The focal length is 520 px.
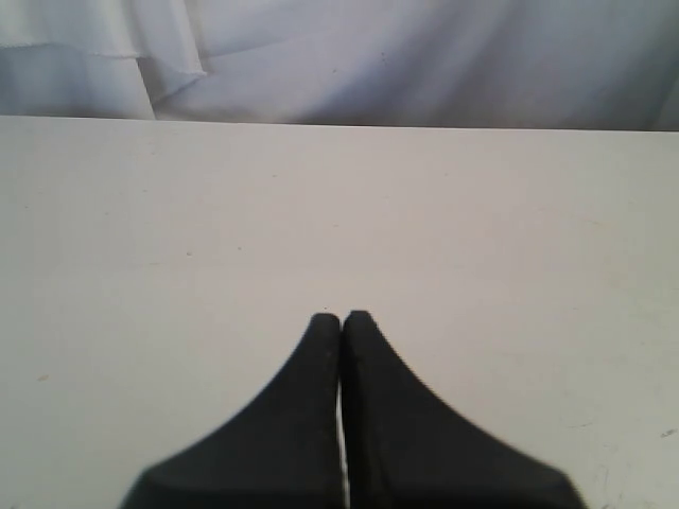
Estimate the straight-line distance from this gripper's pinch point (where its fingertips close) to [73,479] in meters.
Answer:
0.24

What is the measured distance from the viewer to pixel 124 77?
2.565 ft

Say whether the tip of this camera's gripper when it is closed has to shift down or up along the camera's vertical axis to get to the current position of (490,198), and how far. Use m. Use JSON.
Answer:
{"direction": "up", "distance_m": 0.064}

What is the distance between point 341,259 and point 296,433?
377 millimetres

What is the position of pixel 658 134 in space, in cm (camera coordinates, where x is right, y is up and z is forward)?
(40.1, 12.1, 66.0)

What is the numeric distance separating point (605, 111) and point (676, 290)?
488 millimetres

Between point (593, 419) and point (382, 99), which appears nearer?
point (593, 419)

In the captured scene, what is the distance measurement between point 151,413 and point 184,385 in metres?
0.03

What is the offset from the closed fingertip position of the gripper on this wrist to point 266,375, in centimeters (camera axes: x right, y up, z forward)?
(-4.8, -6.2, 22.0)

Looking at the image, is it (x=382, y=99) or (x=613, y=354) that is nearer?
(x=613, y=354)

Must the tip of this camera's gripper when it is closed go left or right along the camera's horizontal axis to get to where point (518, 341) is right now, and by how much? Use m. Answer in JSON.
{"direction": "right", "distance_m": 0.123}

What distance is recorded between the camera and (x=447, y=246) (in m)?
0.46

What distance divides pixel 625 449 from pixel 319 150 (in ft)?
1.44

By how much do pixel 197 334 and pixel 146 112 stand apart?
0.56 metres

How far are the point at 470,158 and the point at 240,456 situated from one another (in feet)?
1.90

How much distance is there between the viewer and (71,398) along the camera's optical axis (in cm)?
32.8

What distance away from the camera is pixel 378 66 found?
793mm

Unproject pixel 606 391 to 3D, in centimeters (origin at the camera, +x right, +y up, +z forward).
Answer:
(16.7, -10.0, 32.8)

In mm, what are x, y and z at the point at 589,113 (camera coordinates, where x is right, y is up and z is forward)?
(389, 181, 815)

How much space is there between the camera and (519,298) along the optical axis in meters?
0.40

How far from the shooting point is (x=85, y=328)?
0.38 meters

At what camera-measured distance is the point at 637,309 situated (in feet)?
1.28

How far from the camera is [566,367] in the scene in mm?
345

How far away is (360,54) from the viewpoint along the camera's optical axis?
30.95 inches

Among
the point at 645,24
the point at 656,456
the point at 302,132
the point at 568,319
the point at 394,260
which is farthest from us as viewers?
the point at 645,24

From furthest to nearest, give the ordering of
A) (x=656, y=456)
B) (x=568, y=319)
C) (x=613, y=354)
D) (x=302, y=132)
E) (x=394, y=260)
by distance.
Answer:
(x=302, y=132)
(x=394, y=260)
(x=568, y=319)
(x=613, y=354)
(x=656, y=456)
